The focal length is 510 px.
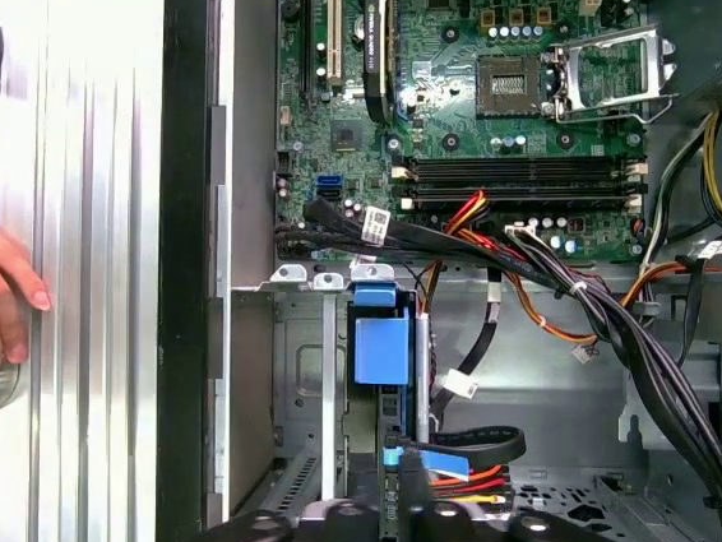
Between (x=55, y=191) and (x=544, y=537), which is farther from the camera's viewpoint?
(x=55, y=191)

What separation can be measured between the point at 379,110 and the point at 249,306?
138 millimetres

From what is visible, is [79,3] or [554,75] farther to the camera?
[79,3]

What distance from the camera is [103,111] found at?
1.259 ft

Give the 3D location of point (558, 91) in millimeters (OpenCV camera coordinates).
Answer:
(129, -118, 334)

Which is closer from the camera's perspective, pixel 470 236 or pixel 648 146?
pixel 470 236

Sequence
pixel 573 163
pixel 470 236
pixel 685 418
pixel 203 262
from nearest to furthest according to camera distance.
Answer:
pixel 203 262 → pixel 685 418 → pixel 470 236 → pixel 573 163

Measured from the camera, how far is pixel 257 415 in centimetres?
31.1

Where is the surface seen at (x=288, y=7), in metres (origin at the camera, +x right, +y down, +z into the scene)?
(-0.050, -0.181, 0.347)

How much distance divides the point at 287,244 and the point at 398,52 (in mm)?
147

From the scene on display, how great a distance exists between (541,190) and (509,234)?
0.055 metres

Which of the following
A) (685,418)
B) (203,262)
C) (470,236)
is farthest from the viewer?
(470,236)

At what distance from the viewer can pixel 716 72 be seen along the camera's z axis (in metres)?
0.268

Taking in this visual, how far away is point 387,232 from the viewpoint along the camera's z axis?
0.271m

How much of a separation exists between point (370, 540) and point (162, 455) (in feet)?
0.396

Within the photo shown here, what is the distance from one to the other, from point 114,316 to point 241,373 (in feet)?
0.505

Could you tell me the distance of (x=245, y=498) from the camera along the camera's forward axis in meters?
0.278

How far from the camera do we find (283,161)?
344mm

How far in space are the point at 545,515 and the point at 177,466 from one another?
0.448ft

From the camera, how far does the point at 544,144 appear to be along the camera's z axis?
0.336m

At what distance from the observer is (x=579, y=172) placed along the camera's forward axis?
1.066 feet

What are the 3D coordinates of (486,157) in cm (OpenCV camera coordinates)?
(8.3, -7.5, 33.8)

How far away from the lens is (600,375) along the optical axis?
0.343m
